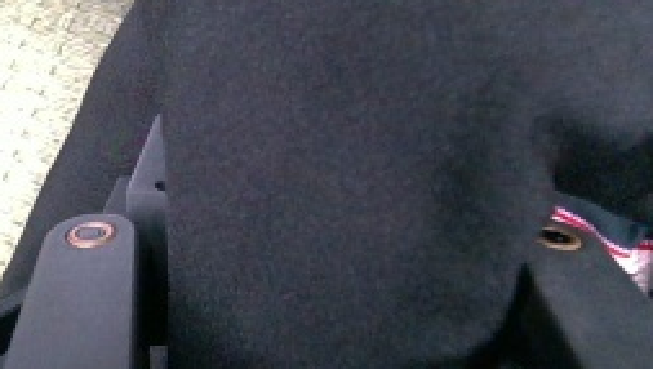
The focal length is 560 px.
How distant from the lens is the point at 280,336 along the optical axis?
0.234 ft

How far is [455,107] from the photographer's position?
0.067 metres

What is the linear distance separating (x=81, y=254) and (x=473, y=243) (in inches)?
1.95

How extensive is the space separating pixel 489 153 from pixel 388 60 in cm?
1.6

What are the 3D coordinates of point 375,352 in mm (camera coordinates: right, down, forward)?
(6, 20, 71)

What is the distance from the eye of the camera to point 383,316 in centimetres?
7.0

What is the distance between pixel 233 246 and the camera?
0.234 ft

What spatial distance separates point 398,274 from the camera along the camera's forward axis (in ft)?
0.229

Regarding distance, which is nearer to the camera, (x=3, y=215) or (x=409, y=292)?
(x=409, y=292)

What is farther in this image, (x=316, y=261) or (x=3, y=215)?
(x=3, y=215)

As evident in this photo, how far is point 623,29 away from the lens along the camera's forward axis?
0.066 m

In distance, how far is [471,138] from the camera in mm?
67

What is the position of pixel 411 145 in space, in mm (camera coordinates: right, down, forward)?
(10, -5, 68)

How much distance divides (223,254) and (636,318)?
0.157 ft

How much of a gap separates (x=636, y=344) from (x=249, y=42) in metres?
0.054

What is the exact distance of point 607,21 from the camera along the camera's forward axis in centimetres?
6.5

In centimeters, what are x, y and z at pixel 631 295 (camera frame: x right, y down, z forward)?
(3.5, 1.3, 7.2)

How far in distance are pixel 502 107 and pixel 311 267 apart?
29mm

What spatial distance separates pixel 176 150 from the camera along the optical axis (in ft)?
0.236
